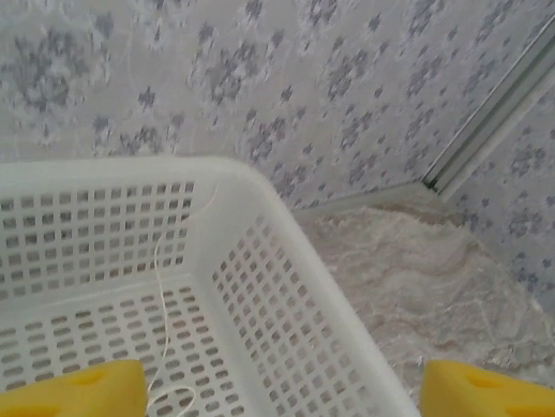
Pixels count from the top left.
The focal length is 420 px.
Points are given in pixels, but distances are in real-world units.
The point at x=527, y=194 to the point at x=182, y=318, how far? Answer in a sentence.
From the point at x=527, y=194 to the point at x=182, y=318 it is 49.9 centimeters.

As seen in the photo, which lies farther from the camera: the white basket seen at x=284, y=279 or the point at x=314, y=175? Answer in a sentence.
Comparing the white basket seen at x=284, y=279 with the point at x=314, y=175, the object at greater depth is the point at x=314, y=175.

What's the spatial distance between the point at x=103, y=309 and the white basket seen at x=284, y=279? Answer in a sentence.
The distance from the point at x=103, y=309 to the white basket seen at x=284, y=279 is 13.8 centimeters.

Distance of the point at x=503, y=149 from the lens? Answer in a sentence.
The point at x=503, y=149 lies at roughly 59.1 centimeters from the camera.

